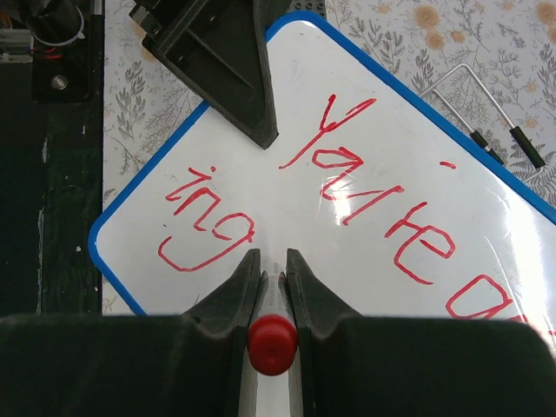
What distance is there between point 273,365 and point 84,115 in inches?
18.20

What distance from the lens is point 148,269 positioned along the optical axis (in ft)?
0.705

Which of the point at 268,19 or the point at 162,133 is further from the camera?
the point at 162,133

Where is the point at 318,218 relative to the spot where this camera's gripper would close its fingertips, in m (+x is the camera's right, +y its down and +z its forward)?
(0.026, -0.015, 0.057)

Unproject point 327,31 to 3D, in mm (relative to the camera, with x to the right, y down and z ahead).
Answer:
(30, -110, 206)

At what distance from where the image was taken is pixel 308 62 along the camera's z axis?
206 millimetres

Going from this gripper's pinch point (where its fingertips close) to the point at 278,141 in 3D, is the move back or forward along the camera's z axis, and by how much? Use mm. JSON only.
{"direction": "forward", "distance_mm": 59}

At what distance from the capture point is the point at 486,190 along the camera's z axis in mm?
194

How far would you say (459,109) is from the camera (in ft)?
1.587

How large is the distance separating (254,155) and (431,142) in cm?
10.6

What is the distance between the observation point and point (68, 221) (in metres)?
0.405

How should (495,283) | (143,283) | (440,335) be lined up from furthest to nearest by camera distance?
(143,283)
(495,283)
(440,335)

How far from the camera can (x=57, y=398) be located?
30mm

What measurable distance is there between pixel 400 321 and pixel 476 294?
0.189m

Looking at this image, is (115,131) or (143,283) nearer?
(143,283)

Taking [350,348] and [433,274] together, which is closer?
[350,348]

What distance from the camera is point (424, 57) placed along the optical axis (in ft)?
1.620

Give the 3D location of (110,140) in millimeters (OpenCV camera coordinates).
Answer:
(-210, -90, 426)

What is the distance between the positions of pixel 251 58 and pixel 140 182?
0.104 m

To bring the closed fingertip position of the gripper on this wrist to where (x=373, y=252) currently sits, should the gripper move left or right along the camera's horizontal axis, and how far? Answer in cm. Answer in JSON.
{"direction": "right", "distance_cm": 5.7}

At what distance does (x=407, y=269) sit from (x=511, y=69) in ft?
1.579

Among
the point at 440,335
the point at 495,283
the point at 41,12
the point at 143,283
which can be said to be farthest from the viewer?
the point at 41,12

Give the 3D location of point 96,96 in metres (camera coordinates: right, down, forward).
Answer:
(-0.234, -0.149, 0.437)

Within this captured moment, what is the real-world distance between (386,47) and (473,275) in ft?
1.338

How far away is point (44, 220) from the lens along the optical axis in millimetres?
403

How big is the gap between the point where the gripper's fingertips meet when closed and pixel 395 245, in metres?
0.086

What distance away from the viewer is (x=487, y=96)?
19.41 inches
